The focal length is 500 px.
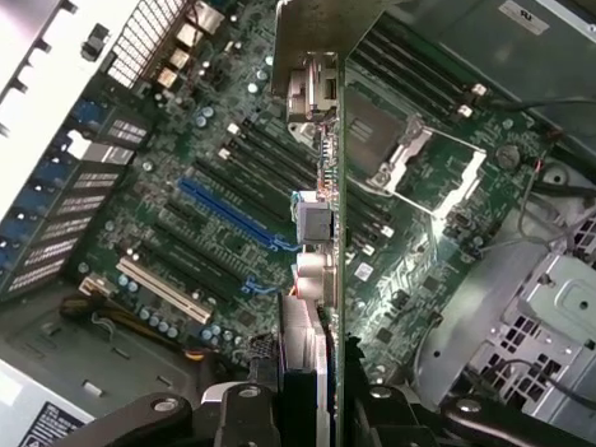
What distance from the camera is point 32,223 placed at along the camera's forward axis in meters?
0.297

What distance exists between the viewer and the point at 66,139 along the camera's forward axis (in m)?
0.294

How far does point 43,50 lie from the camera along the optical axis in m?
0.416

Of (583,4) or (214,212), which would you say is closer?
(583,4)

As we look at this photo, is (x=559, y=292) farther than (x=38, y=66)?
No

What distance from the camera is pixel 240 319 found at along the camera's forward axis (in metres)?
0.419

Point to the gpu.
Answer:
(334, 153)

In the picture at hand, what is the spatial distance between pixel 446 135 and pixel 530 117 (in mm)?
88

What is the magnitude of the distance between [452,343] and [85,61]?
1.205 ft

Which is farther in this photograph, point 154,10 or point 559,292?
point 559,292

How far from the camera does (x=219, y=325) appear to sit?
418 mm

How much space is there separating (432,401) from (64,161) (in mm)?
358

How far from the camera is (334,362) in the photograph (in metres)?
0.125

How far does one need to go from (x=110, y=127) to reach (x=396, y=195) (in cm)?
23.1

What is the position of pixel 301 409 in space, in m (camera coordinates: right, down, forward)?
(0.001, 0.044, 0.119)

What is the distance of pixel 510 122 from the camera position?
0.420 meters

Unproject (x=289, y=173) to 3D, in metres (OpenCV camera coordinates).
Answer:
(-0.007, -0.041, 0.411)

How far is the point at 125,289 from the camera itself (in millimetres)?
411

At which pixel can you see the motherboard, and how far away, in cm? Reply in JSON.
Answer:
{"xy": [189, 129], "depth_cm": 40.5}
